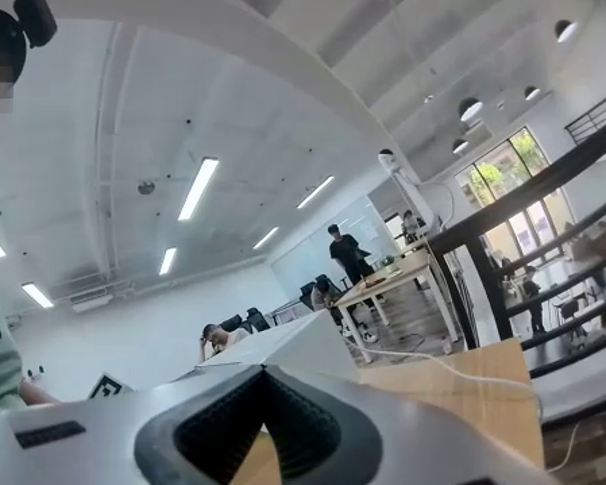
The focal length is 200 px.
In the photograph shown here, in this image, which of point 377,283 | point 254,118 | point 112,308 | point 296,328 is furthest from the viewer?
point 112,308

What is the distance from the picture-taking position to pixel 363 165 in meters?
5.367

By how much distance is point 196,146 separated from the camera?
281.2 centimetres

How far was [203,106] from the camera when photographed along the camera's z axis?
2.306m

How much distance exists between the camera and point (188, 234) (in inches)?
183.05

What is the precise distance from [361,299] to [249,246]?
5306 millimetres

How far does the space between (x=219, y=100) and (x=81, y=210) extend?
269.0cm

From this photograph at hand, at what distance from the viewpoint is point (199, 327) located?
4764mm

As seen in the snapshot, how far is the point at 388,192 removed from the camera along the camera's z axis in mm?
5188

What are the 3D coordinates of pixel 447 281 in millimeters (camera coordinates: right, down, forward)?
(587, 140, 753)

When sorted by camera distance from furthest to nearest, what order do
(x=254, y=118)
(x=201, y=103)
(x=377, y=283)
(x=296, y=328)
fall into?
(x=254, y=118) > (x=201, y=103) > (x=377, y=283) > (x=296, y=328)

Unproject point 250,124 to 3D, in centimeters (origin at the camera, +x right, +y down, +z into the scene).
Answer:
(-78.6, -192.3, 306.6)

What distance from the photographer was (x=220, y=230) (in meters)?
5.385

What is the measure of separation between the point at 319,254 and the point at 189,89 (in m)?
5.067

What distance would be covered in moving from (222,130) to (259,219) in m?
3.432

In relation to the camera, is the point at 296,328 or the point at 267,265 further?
the point at 267,265

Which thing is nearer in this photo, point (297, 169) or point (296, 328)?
point (296, 328)

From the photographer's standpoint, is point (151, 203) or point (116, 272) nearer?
point (151, 203)

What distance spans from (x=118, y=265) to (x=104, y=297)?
91.6 centimetres

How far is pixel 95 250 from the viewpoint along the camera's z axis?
276.2 cm

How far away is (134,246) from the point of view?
3683 mm

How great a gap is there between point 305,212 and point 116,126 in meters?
5.240

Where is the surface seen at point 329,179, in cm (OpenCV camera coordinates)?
(62.8, -144.4, 468.5)
